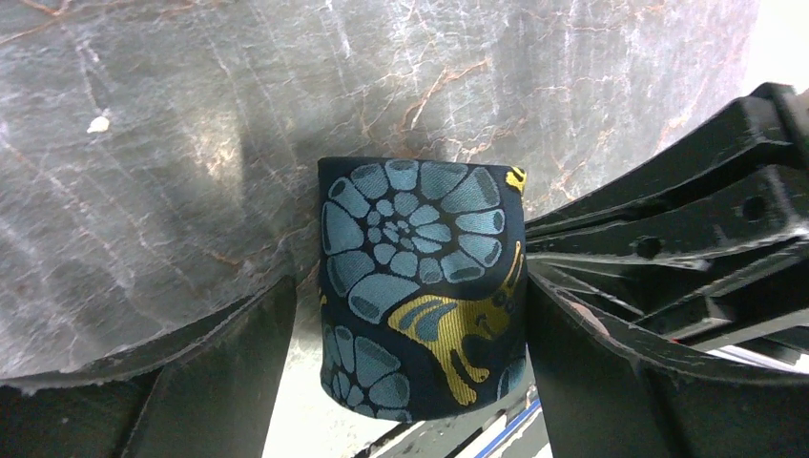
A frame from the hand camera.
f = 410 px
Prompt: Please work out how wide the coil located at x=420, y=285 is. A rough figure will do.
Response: 6 centimeters

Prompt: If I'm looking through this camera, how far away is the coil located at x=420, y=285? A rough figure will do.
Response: 11 centimeters

